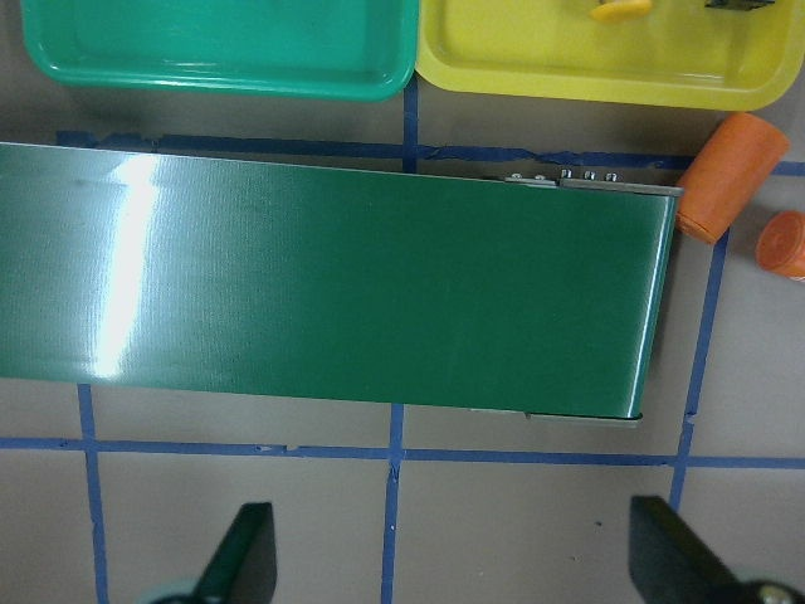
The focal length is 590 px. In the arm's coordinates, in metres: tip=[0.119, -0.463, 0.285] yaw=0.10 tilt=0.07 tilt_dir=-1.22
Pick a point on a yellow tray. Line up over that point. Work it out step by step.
Yellow tray: at (686, 55)
Spot straight below the gripper: (417, 328)
Error right in the image ≈ 0.192 m
Error up in the image ≈ 0.176 m
Image right, in the arm's axes = (cos(yaw), sin(yaw)) = (cos(0.10), sin(0.10)) = (0.995, 0.100)
Image up, in the arm's axes = (-sin(yaw), cos(yaw)) = (-0.100, 0.995)
Move = error right × image right + error up × image up = 0.192 × (0.995, 0.100) + 0.176 × (-0.100, 0.995) = (0.173, 0.194) m
Goal = tip + move = (0.119, -0.463) + (0.173, 0.194) = (0.292, -0.269) m
Distance to move = √(0.173² + 0.194²) = 0.260 m
Lined up before the move (within 0.02 m)? 0.260 ≥ 0.02, so no
